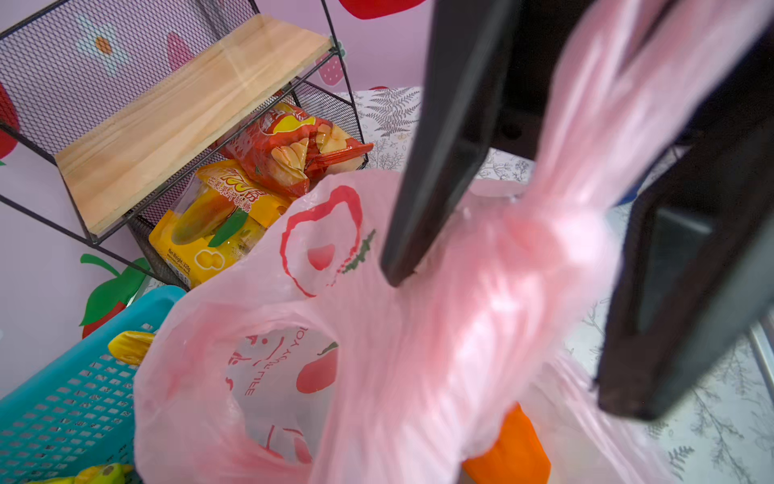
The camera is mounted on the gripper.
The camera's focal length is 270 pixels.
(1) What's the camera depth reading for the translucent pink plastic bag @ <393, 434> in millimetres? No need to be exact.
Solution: 59 millimetres
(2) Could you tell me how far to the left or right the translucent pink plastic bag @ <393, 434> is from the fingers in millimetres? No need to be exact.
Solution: 4 millimetres right
